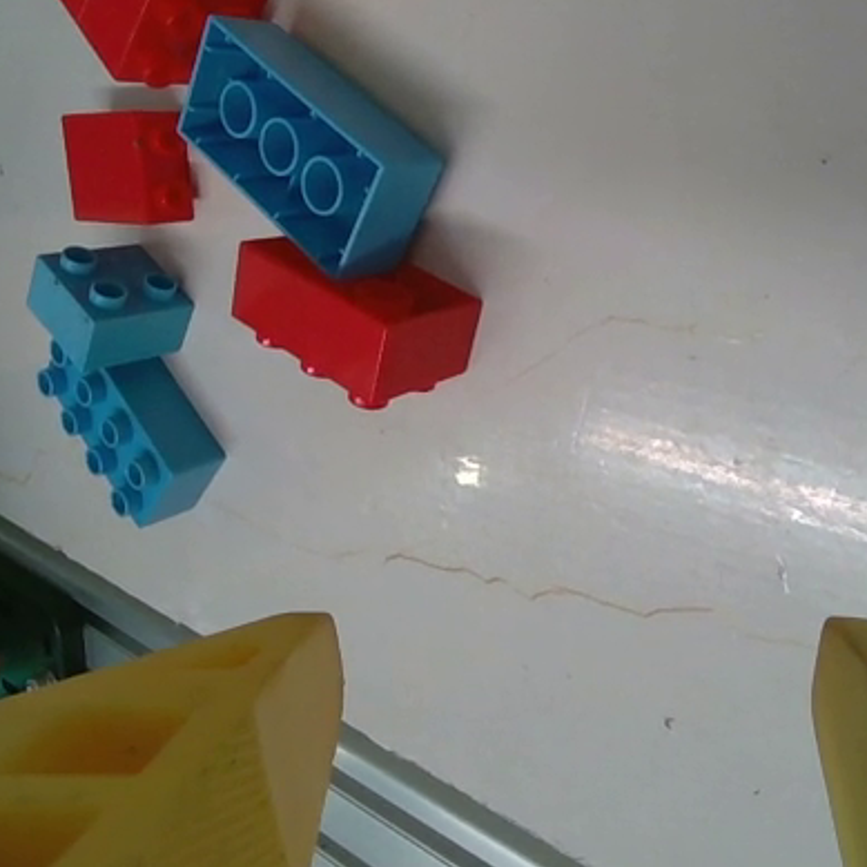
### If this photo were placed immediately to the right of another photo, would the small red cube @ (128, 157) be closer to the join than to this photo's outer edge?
yes

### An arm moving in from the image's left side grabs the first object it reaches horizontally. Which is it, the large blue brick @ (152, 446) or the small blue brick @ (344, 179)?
the large blue brick

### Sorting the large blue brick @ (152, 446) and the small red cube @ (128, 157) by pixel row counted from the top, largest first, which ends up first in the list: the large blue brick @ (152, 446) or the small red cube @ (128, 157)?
the large blue brick

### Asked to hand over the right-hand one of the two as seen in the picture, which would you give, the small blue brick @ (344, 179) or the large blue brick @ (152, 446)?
the small blue brick

